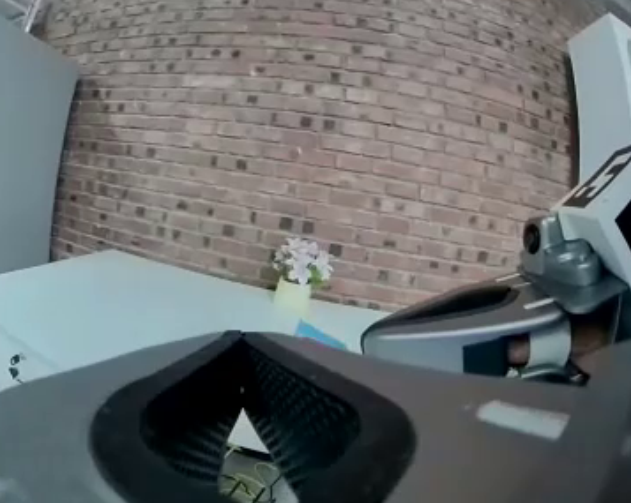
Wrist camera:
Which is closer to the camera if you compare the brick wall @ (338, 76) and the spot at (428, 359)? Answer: The spot at (428, 359).
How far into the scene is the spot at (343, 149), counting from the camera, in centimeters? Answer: 84.6 cm.
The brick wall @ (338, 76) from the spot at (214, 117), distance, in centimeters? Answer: 44.9 cm.
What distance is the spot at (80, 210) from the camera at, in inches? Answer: 31.0 in.
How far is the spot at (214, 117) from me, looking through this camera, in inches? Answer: 30.8 in.
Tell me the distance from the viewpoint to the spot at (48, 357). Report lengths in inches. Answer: 10.7 in.
